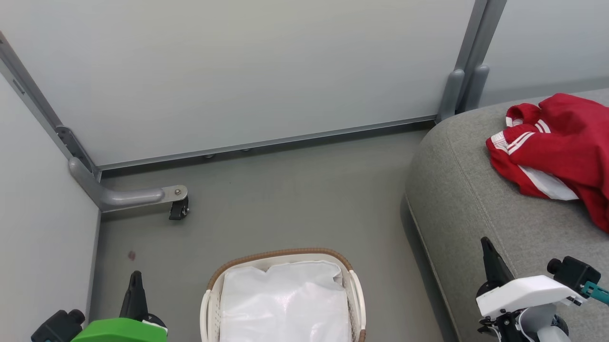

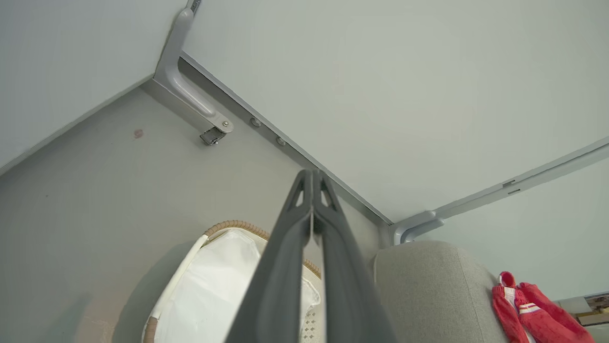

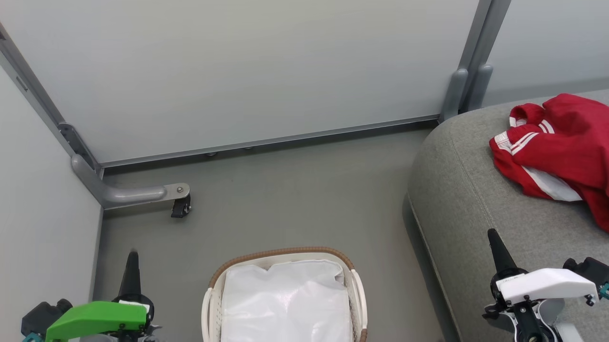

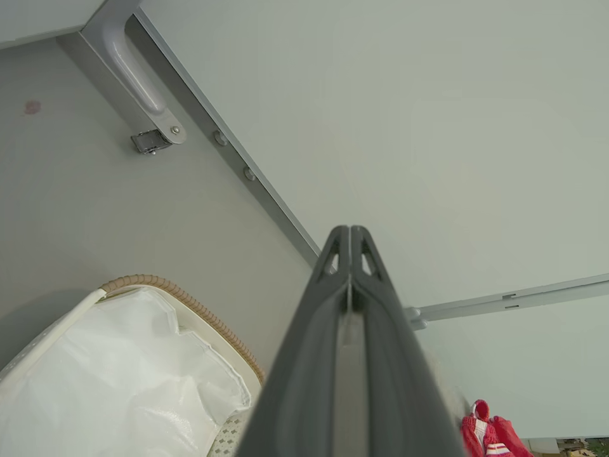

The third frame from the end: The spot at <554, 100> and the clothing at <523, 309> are 0.475 meters apart.
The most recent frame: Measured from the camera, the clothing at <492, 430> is 0.533 meters away.
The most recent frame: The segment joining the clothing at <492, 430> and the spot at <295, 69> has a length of 0.752 meters.
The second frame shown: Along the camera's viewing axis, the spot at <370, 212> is 0.983 meters out.
